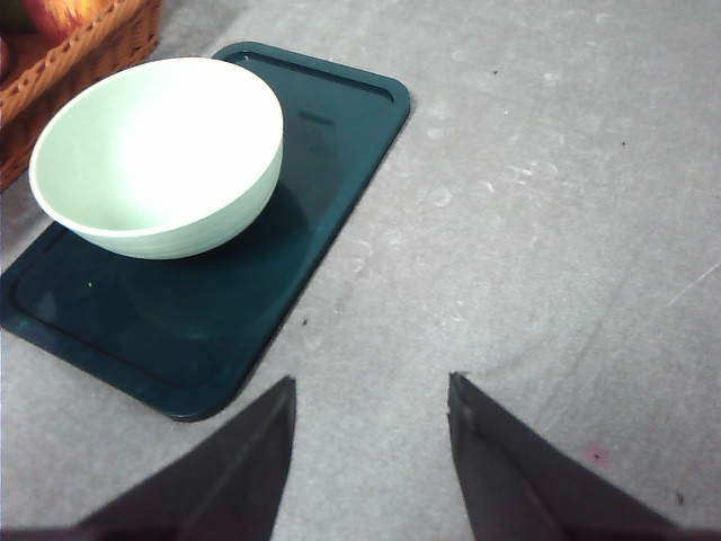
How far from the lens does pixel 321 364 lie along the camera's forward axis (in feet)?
0.88

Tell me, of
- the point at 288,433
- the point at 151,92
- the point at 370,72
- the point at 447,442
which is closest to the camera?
the point at 288,433

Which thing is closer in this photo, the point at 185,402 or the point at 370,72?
the point at 185,402

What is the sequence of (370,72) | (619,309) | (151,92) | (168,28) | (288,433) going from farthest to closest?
(168,28) > (370,72) > (151,92) > (619,309) > (288,433)

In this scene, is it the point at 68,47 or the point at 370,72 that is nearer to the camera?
the point at 68,47

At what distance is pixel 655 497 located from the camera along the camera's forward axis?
0.748ft

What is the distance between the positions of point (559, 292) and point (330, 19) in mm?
297

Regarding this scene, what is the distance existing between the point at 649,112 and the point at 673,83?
0.04m

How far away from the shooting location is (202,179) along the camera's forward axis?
1.069 feet

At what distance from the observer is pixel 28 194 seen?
342 mm

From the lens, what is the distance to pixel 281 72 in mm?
389

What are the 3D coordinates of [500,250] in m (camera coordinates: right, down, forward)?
(0.077, -0.011, 0.299)

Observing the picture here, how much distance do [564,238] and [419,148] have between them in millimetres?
112

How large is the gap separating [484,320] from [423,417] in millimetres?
63

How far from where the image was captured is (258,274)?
294mm

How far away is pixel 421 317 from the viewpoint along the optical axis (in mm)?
280

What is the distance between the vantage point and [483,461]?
95mm

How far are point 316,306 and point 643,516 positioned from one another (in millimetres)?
228

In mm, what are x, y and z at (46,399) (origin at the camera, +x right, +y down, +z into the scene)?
(-168, 68, 265)

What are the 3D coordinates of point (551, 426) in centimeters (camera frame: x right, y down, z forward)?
(8.7, 7.6, 24.6)

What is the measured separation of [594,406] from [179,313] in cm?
22.2

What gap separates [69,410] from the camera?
10.29 inches
